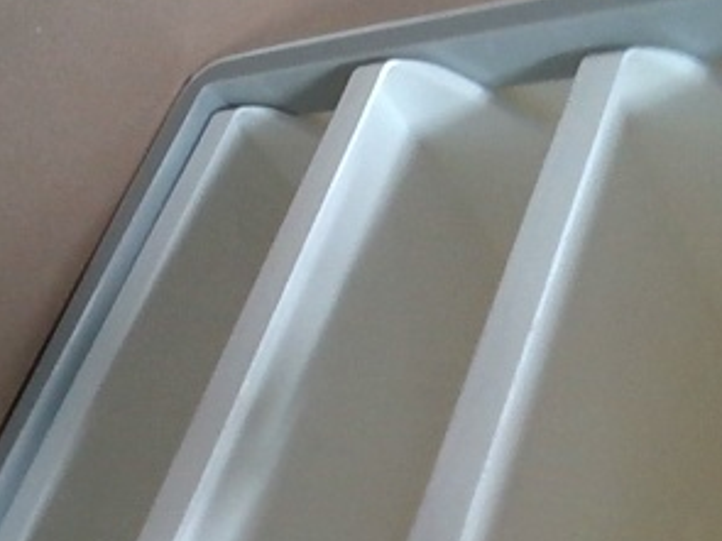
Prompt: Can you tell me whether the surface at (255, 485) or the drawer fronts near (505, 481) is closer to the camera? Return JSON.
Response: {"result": "drawer fronts near (505, 481)"}

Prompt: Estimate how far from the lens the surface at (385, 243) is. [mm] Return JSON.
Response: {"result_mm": 276}

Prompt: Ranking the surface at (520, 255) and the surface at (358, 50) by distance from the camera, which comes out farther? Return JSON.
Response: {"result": "surface at (358, 50)"}

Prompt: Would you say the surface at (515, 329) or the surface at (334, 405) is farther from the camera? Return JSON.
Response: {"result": "surface at (334, 405)"}

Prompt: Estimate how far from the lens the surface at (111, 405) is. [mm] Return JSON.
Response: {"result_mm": 277}

